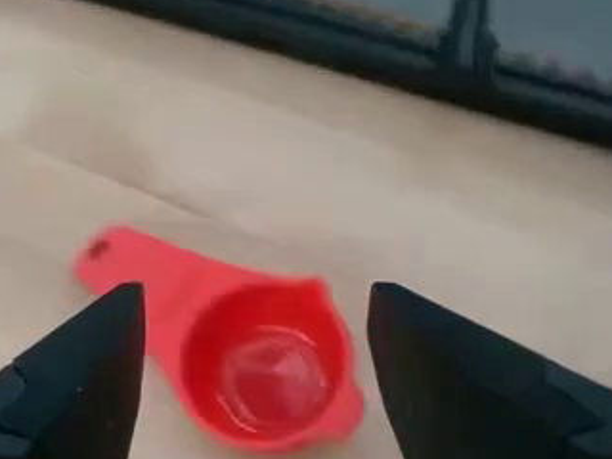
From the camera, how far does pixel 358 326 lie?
26.6 cm

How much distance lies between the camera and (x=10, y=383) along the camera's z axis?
64 mm

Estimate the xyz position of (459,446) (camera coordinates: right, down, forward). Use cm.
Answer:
(1.9, 2.8, 8.5)

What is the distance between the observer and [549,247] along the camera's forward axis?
0.29 meters

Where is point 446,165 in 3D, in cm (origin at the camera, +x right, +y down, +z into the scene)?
(6.5, -3.1, 30.7)

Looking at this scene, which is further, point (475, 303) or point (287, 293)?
point (475, 303)

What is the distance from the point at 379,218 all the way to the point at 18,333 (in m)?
0.17

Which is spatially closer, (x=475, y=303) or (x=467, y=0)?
(x=475, y=303)

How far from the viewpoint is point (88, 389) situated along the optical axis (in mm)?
66

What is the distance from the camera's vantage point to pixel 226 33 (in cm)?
34.6

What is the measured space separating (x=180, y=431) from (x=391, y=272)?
4.35 inches

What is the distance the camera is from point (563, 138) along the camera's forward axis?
1.035ft

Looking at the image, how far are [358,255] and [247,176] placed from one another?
66mm

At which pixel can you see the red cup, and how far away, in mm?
(251, 335), 242 mm

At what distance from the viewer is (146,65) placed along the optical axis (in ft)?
1.11

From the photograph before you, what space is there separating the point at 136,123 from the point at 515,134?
0.19m

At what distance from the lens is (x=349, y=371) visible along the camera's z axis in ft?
0.76

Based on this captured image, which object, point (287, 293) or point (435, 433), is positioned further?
point (287, 293)
